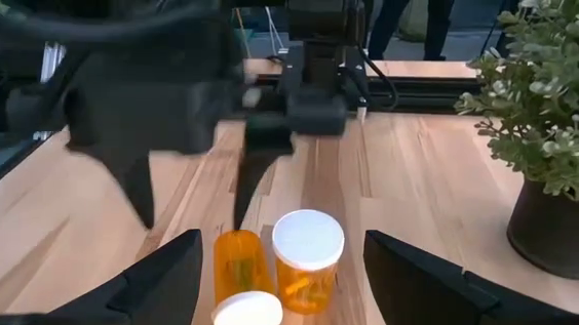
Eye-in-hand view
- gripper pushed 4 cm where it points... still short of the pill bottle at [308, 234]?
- Yes
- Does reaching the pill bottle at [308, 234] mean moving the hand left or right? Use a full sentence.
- To line up with the pill bottle at [308, 234], the gripper must shift right.
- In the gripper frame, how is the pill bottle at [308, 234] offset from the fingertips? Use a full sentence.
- Measured from the fingertips in the tool frame, the pill bottle at [308, 234] lies 2.1 cm right, 4.7 cm down and 9.1 cm forward.
